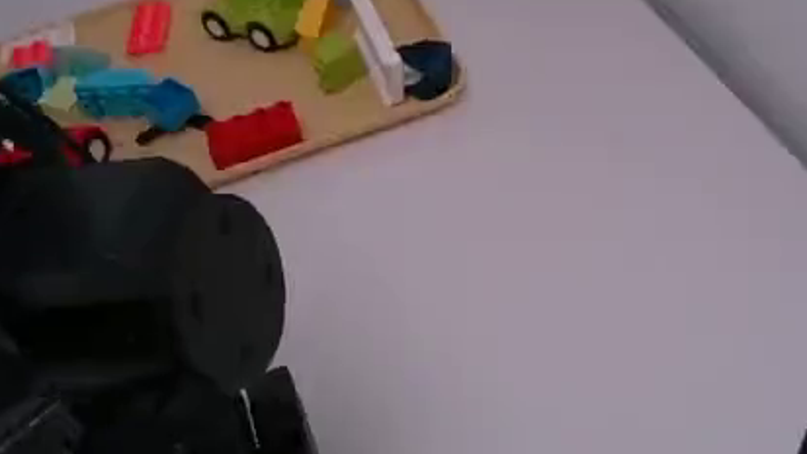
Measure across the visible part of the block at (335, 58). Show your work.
Physical span ≈ 4.1 cm
Opposite edges: (324, 36), (349, 85)
Span in pixels = √((349 - 324)² + (85 - 36)²) = 55 px
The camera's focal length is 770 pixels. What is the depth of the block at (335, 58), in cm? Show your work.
Depth = focal length × physical span / span in pixels = 770 × 4.1 / 55 = 57.4 cm
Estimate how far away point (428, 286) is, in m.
0.463
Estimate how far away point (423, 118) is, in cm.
56.7
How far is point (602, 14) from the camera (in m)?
0.631
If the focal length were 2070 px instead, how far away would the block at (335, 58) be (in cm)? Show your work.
Depth = focal length × physical span / span in pixels = 2070 × 4.1 / 55 = 154.3 cm
